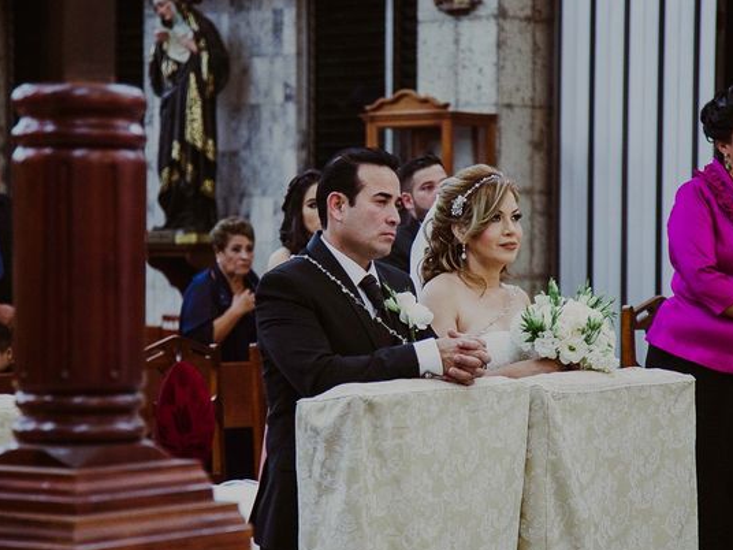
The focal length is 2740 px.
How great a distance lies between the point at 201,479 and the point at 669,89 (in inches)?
452

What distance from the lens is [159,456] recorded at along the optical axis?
393 centimetres

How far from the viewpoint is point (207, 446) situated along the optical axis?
866 cm

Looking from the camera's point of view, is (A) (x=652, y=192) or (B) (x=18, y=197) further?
(A) (x=652, y=192)

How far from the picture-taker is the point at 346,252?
692 centimetres

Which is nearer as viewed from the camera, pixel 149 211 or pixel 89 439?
pixel 89 439

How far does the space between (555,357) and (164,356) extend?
3042 mm

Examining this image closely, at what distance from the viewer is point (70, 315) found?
3771mm

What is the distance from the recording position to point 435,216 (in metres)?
8.31

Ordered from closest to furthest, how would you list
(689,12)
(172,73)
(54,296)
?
(54,296) < (689,12) < (172,73)

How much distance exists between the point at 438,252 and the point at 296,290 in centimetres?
172

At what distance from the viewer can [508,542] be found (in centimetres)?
640

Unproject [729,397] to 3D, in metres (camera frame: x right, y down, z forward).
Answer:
(1.16, 0.39, 8.80)

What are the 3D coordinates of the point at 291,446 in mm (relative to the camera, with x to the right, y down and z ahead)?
(-175, 404, 6457)

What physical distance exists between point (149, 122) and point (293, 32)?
52.4 inches

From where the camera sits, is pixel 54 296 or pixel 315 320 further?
pixel 315 320

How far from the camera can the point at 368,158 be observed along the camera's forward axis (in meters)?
7.11

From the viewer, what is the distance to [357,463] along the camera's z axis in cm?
586

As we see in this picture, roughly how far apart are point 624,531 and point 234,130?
12.2 meters

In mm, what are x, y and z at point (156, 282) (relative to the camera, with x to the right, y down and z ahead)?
(-1504, 54, 19680)

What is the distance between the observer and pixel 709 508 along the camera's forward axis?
28.8 ft

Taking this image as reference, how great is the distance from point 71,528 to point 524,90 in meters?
12.3

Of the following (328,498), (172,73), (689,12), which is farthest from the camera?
(172,73)
